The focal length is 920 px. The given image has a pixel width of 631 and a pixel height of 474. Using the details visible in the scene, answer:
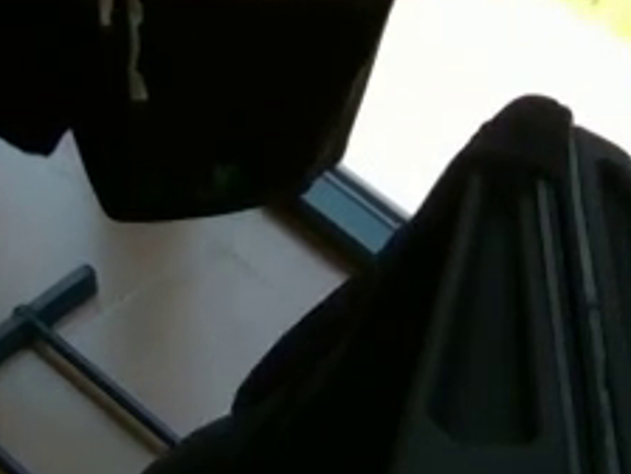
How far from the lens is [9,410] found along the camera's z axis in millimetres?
1331

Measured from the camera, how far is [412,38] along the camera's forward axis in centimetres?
137.1

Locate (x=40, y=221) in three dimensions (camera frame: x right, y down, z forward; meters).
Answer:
(-0.415, -0.027, 1.519)

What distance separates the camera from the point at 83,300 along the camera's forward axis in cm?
143.3

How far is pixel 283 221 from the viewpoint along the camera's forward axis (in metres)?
1.548

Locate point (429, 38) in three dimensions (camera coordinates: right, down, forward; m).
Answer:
(0.174, -0.297, 1.348)

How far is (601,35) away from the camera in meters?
1.145

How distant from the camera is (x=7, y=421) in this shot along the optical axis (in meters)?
1.323

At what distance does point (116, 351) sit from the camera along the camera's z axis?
1386 millimetres

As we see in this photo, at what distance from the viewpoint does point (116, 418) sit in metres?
1.325

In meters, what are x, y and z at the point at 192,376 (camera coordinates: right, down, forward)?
(-0.166, 0.198, 1.368)

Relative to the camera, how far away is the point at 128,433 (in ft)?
4.308
